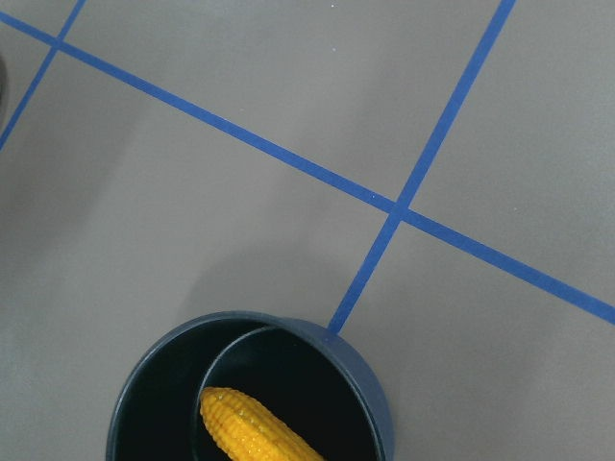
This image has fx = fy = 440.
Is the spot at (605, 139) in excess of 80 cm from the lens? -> No.
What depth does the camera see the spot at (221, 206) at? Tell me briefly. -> Somewhere near 38.4 cm.
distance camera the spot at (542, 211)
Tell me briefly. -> Around 33.2 cm.
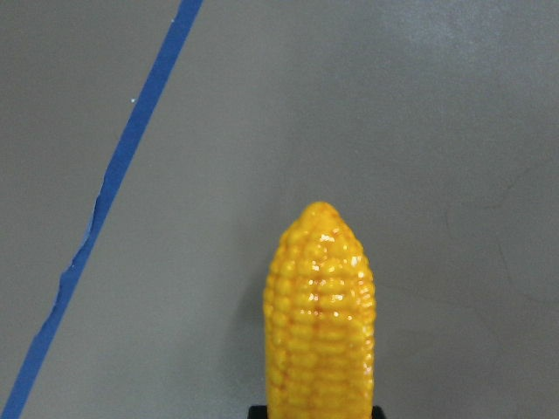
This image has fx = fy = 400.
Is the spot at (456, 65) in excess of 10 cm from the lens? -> Yes.
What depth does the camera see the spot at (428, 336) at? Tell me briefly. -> Somewhere near 19.7 cm.
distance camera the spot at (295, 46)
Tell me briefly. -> Around 19.7 cm.
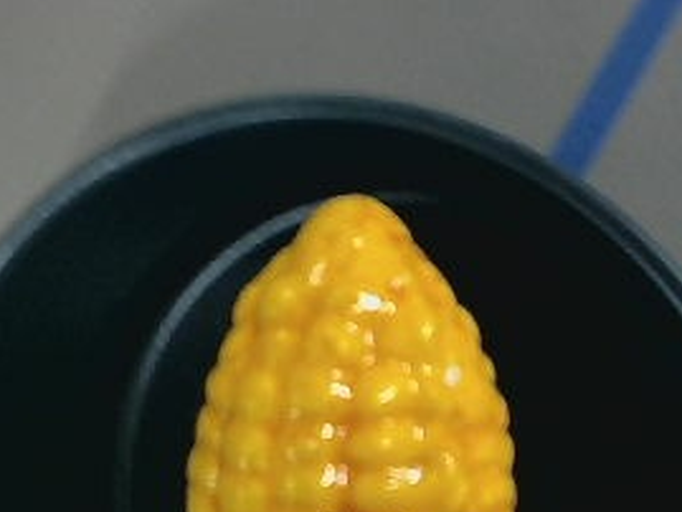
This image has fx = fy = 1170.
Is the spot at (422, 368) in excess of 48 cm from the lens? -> No.
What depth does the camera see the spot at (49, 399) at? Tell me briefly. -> Somewhere near 28.0 cm.
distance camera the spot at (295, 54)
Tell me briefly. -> Around 31.4 cm.
